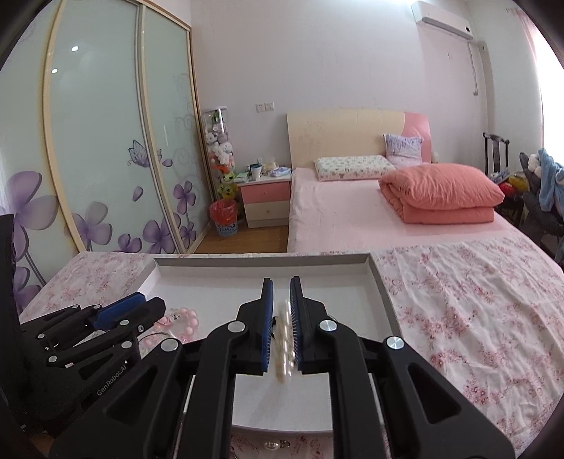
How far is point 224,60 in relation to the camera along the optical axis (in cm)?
163.2

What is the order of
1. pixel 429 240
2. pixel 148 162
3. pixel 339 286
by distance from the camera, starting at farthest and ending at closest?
pixel 148 162, pixel 429 240, pixel 339 286

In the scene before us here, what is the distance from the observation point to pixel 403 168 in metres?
1.11

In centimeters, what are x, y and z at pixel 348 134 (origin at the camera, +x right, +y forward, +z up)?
(63.1, 184.5, 88.8)

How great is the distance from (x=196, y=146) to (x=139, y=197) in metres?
0.96

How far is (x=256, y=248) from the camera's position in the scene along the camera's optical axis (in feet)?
5.77

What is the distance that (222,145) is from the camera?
186.8 cm

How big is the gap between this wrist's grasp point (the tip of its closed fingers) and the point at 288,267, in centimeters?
15.8

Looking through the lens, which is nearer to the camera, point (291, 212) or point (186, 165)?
point (291, 212)

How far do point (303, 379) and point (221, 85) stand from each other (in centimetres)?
232.4

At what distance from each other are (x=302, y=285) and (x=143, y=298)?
0.620 ft

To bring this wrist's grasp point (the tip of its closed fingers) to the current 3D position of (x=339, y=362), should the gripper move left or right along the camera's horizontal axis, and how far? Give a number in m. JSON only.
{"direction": "right", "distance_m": 0.017}

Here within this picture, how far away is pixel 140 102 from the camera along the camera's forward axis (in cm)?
107.0

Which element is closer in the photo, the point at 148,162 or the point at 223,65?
the point at 148,162

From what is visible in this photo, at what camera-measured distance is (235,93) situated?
5.917ft

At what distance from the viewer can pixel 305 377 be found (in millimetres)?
163

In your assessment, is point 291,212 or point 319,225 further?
point 291,212

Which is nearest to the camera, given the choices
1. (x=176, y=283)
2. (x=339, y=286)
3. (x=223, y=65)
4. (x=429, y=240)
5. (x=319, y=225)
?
(x=339, y=286)

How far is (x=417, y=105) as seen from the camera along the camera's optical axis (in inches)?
65.77

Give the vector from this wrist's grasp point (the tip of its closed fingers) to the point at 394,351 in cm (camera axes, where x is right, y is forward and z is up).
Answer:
(3.7, -7.2, -0.4)

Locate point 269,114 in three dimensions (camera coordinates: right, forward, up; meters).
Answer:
(-0.117, 1.894, 1.104)

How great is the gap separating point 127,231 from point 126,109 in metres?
0.78

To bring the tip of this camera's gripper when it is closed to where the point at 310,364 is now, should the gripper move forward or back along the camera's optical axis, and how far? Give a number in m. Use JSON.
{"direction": "back", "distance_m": 0.066}

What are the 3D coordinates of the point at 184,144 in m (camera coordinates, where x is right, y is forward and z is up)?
(-0.862, 1.694, 0.751)

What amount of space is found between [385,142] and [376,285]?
1988 millimetres

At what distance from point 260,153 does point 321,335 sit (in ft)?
7.10

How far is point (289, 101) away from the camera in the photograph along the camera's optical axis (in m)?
1.82
